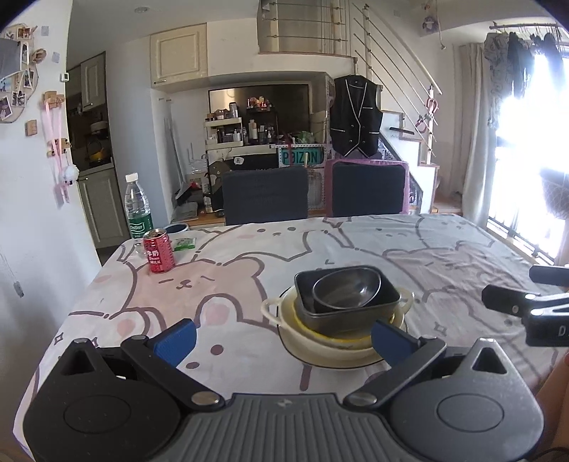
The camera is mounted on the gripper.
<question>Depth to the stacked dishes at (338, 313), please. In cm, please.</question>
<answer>31.7</answer>
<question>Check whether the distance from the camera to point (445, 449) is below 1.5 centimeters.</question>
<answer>No.</answer>
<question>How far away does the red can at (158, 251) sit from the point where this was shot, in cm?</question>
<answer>56.9</answer>
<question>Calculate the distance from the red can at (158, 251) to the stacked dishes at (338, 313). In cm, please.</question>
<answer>44.4</answer>
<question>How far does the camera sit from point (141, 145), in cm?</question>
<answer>189.0</answer>
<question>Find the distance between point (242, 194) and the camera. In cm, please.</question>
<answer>113.9</answer>
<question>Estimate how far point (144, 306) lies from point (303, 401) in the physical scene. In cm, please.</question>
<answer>51.5</answer>
